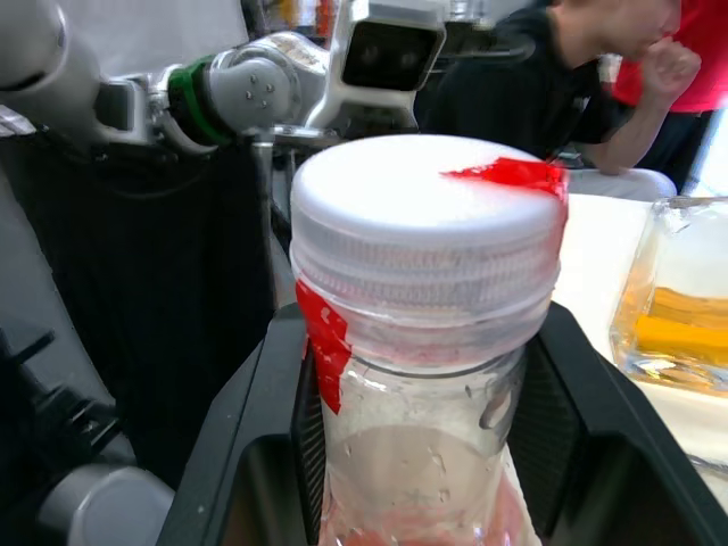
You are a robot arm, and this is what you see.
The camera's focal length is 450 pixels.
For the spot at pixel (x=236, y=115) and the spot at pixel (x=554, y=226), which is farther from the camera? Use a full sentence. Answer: When the spot at pixel (x=236, y=115) and the spot at pixel (x=554, y=226) are compared by camera distance, the farther is the spot at pixel (x=236, y=115).
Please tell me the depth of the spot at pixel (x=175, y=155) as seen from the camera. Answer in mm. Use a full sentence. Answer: The spot at pixel (x=175, y=155) lies at roughly 329 millimetres from the camera.
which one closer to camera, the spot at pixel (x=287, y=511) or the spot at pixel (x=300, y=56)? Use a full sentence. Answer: For the spot at pixel (x=287, y=511) versus the spot at pixel (x=300, y=56), closer to the camera is the spot at pixel (x=287, y=511).
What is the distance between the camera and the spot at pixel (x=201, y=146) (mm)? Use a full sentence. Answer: The range from the camera to the spot at pixel (x=201, y=146) is 320 millimetres.
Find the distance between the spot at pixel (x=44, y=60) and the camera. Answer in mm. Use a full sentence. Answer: As far as I can tell, the spot at pixel (x=44, y=60) is 243 millimetres from the camera.
